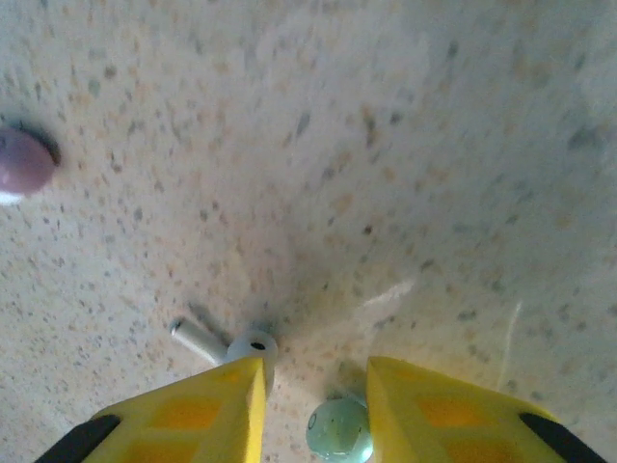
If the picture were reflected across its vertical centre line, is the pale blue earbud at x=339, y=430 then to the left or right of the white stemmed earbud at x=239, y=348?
left
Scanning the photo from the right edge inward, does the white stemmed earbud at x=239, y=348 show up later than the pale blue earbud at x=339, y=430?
yes
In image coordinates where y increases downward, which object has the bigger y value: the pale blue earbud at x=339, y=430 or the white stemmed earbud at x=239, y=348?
the pale blue earbud
